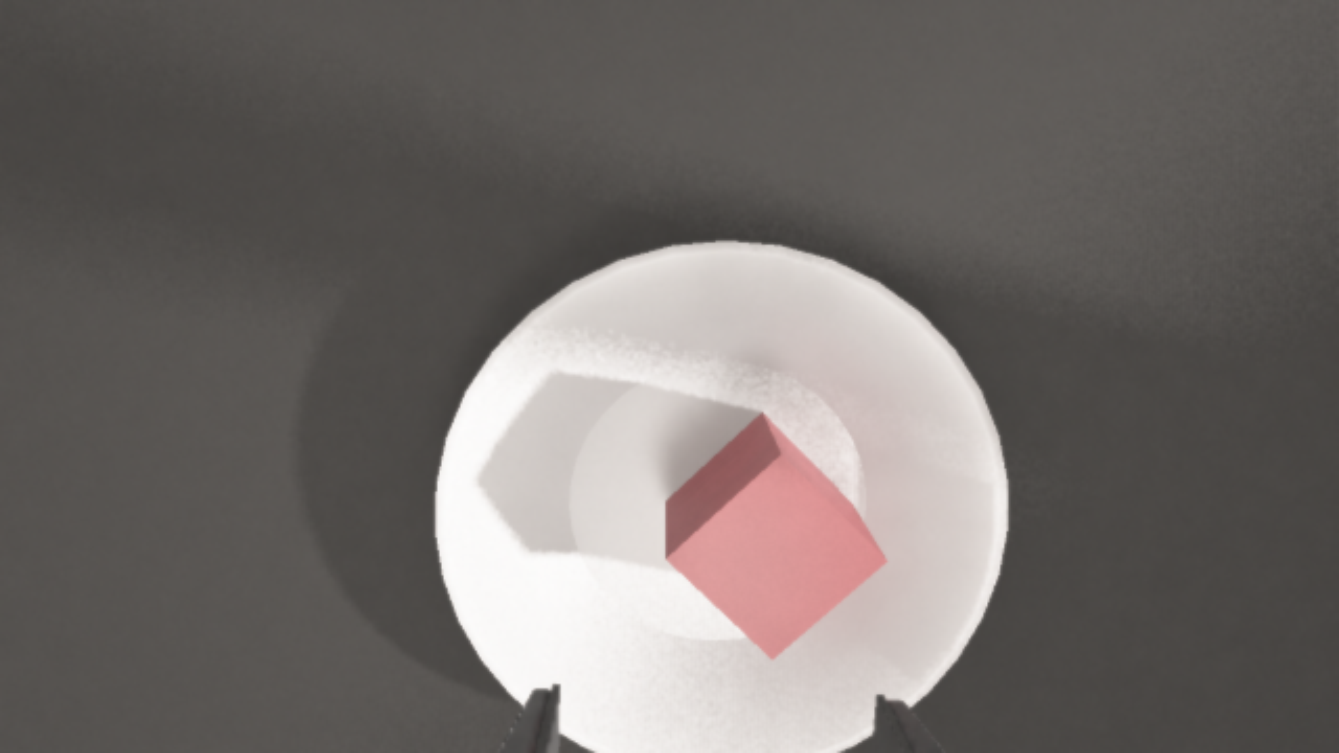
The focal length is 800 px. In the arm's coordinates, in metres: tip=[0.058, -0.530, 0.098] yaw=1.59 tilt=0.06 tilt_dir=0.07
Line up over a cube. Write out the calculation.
Cube: at (768, 538)
Spot straight below the gripper: (691, 466)
Offset right in the picture ≈ 0.017 m
Offset up in the picture ≈ -0.004 m
Picture right, in the arm's axes = (cos(yaw), sin(yaw)) = (cos(1.59), sin(1.59)) = (-0.019, 1.000)
Picture up, in the arm's axes = (-sin(yaw), cos(yaw)) = (-1.000, -0.019)
Move = offset right × picture right + offset up × picture up = 0.017 × (-0.019, 1.000) + (-0.004) × (-1.000, -0.019) = (0.004, 0.017) m
Target = tip + move = (0.058, -0.530) + (0.004, 0.017) = (0.062, -0.513) m
Length of the move = √(0.004² + 0.017²) = 0.017 m
Lined up already (within 0.02 m)? 0.017 < 0.02, so yes
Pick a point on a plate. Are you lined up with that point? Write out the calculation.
Plate: at (653, 415)
Spot straight below the gripper: (691, 466)
Offset right in the picture ≈ -0.012 m
Offset up in the picture ≈ 0.014 m
Picture right, in the arm's axes = (cos(yaw), sin(yaw)) = (cos(1.59), sin(1.59)) = (-0.019, 1.000)
Picture up, in the arm's axes = (-sin(yaw), cos(yaw)) = (-1.000, -0.019)
Move = offset right × picture right + offset up × picture up = -0.012 × (-0.019, 1.000) + 0.014 × (-1.000, -0.019) = (-0.014, -0.012) m
Target = tip + move = (0.058, -0.530) + (-0.014, -0.012) = (0.044, -0.542) m
Length of the move = √((-0.014)² + (-0.012)²) = 0.018 m
Lined up (within 0.02 m)? 0.018 < 0.02, so yes
